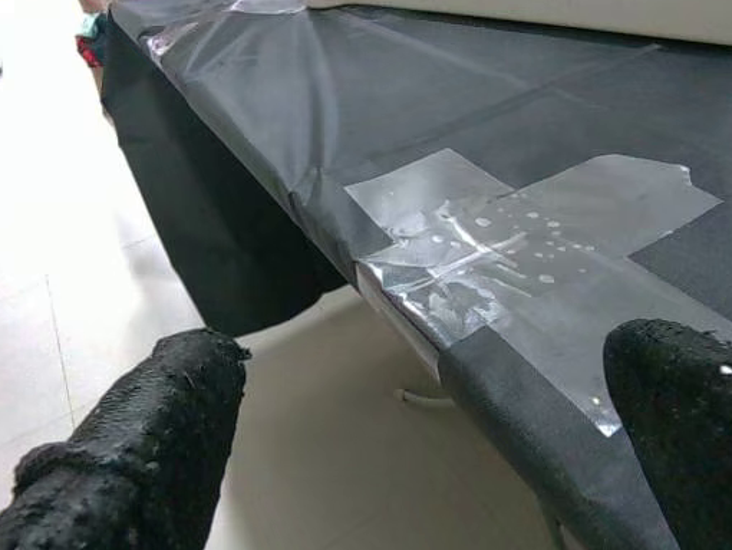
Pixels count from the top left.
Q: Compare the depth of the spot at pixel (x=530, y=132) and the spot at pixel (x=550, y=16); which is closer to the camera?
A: the spot at pixel (x=530, y=132)
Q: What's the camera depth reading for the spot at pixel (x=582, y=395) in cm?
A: 14.9 cm
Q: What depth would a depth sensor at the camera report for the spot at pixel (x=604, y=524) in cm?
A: 12.5 cm
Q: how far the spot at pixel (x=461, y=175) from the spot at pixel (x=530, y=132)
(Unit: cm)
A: 4.5 cm
